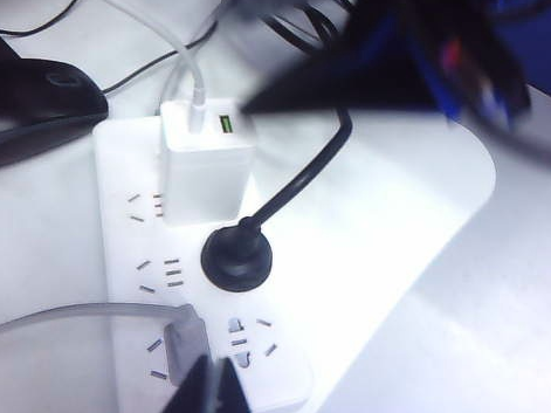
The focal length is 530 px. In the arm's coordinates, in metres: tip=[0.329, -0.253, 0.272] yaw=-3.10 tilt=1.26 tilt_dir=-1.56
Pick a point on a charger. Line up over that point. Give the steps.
Charger: at (205, 165)
Spot straight below the gripper: below the image
Offset right in the image ≈ -0.011 m
Offset up in the image ≈ 0.135 m
Image right, in the arm's axes = (cos(yaw), sin(yaw)) = (cos(-3.10), sin(-3.10)) = (-0.999, -0.042)
Image up, in the arm's axes = (-sin(yaw), cos(yaw)) = (0.042, -0.999)
Move = offset right × image right + offset up × image up = -0.011 × (-0.999, -0.042) + 0.135 × (0.042, -0.999) = (0.017, -0.134) m
Goal = tip + move = (0.329, -0.253) + (0.017, -0.134) = (0.346, -0.387) m
Length of the move = √(0.017² + (-0.134)²) = 0.135 m
Lined up before moving (within 0.02 m)? 0.135 ≥ 0.02, so no
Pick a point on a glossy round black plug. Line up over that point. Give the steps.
Glossy round black plug: at (236, 253)
Spot straight below the gripper: below the image
Offset right in the image ≈ 0.008 m
Offset up in the image ≈ 0.111 m
Image right, in the arm's axes = (cos(yaw), sin(yaw)) = (cos(-3.10), sin(-3.10)) = (-0.999, -0.042)
Image up, in the arm's axes = (-sin(yaw), cos(yaw)) = (0.042, -0.999)
Move = offset right × image right + offset up × image up = 0.008 × (-0.999, -0.042) + 0.111 × (0.042, -0.999) = (-0.003, -0.111) m
Goal = tip + move = (0.329, -0.253) + (-0.003, -0.111) = (0.326, -0.364) m
Length of the move = √((-0.003)² + (-0.111)²) = 0.111 m
Lined up before moving (within 0.02 m)? 0.111 ≥ 0.02, so no
